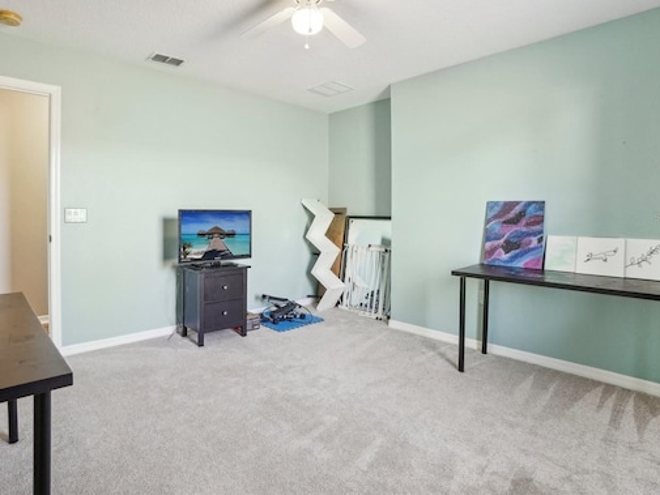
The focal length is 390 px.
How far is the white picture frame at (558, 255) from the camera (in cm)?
287.1
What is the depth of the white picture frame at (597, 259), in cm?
268.8
